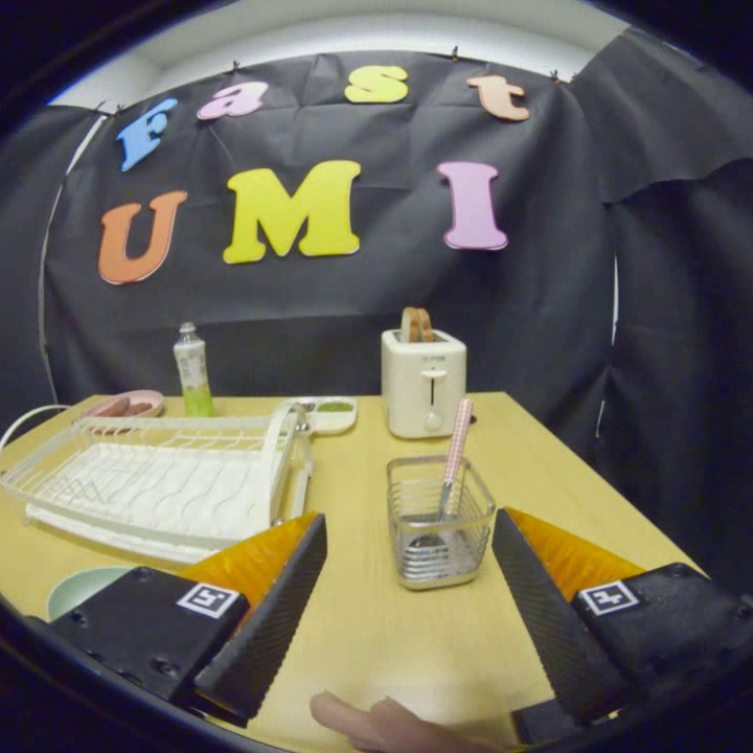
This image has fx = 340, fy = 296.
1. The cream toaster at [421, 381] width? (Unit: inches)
5.1in
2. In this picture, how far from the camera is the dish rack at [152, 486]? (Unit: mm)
321mm
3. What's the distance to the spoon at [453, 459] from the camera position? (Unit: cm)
28.1cm
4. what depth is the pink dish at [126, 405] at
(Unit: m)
0.576m
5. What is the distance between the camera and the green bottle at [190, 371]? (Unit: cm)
52.5cm
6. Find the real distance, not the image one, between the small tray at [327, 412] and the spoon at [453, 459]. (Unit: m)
0.391m
